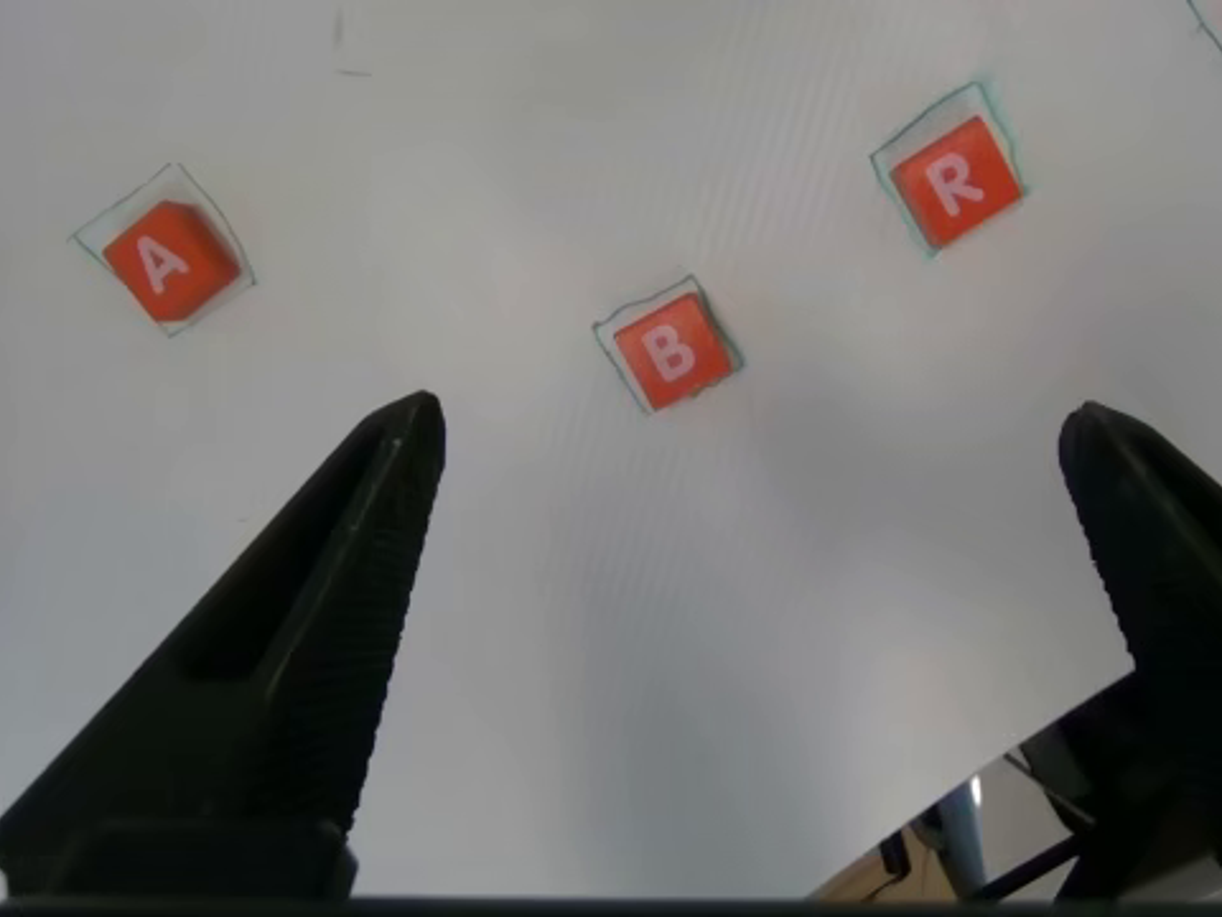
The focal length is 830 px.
From the image, the width of the block at pixel (x=169, y=255) is estimated at 3.4 cm.
The segment joining the block at pixel (x=169, y=255) and the square at pixel (x=660, y=334) has a length of 16.9 cm.
